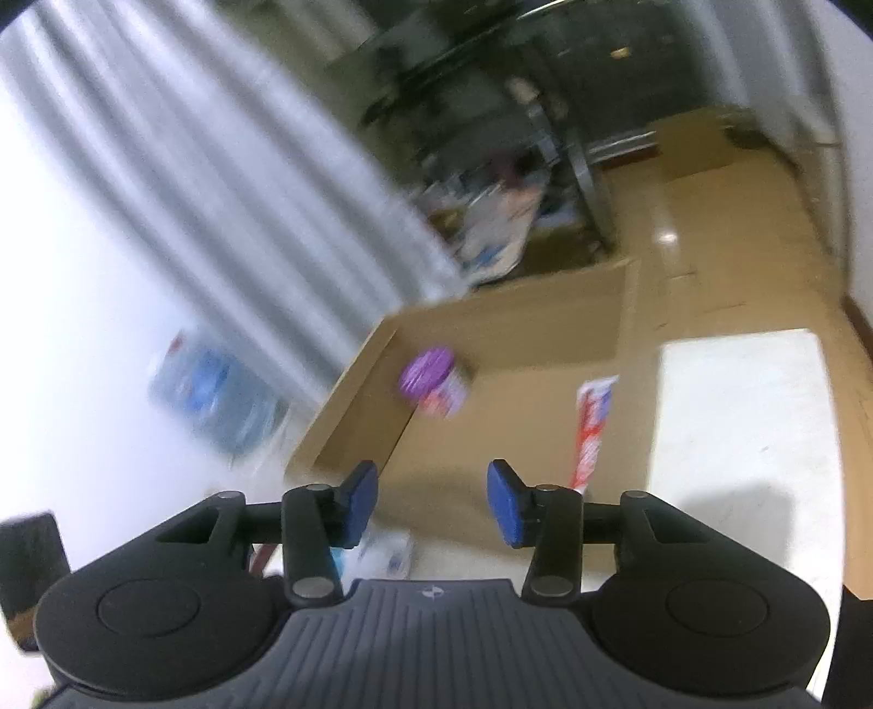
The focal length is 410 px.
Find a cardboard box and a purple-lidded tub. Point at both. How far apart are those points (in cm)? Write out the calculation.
Cardboard box: pixel (532, 338), depth ≈ 41.0 cm
Purple-lidded tub: pixel (435, 382), depth ≈ 44.2 cm
Gap in the image plane ≈ 11.0 cm
Depth gap = 44.2 - 41.0 = 3.2 cm
Straight-line distance = √(gap in the image plane² + depth gap²) = √(11.0² + 3.2²) = 11.5 cm
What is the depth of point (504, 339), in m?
0.430
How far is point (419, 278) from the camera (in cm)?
88.4
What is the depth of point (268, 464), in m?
1.155
